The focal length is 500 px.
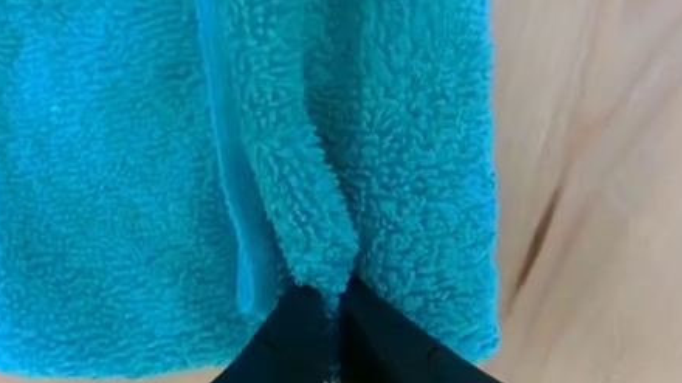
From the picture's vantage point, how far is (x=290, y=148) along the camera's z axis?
106 millimetres

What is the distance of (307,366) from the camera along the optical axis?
0.066m

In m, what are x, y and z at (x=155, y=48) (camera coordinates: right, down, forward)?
(-0.043, -0.033, 0.114)

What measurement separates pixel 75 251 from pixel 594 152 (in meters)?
0.121

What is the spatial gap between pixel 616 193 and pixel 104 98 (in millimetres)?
117

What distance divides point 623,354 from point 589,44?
0.069 meters

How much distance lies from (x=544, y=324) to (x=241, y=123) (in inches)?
3.25

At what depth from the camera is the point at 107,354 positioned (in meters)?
0.115

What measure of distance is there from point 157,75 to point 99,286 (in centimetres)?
5.2

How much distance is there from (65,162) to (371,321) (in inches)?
3.26

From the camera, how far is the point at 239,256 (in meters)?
0.116

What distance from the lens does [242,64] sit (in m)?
0.106

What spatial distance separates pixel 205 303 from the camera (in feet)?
0.382

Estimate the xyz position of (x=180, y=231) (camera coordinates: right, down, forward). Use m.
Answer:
(-0.039, 0.010, 0.117)

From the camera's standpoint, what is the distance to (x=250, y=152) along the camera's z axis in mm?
107

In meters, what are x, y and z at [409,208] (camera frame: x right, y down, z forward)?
(0.014, 0.004, 0.109)

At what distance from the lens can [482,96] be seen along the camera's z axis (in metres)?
0.112

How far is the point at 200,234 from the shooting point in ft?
0.383
